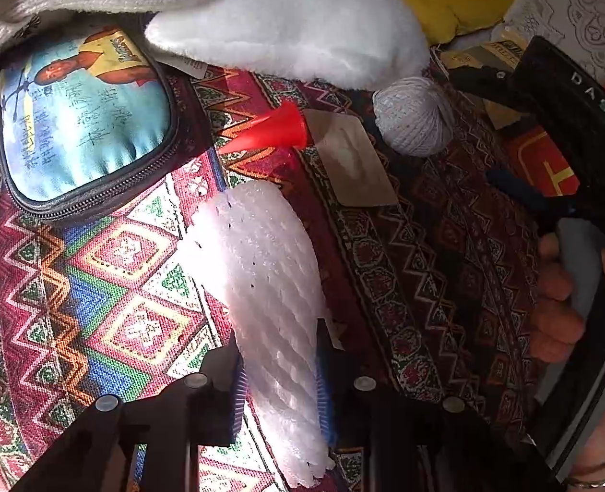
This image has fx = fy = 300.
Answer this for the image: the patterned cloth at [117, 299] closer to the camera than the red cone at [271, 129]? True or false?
true

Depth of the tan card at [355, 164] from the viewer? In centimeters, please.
19.9

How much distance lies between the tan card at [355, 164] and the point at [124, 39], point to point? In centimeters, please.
17.7

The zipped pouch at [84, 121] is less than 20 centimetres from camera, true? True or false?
true

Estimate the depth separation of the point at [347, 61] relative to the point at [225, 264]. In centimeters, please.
4.7

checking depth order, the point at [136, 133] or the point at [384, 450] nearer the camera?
point at [384, 450]

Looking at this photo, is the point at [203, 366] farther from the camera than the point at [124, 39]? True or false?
false

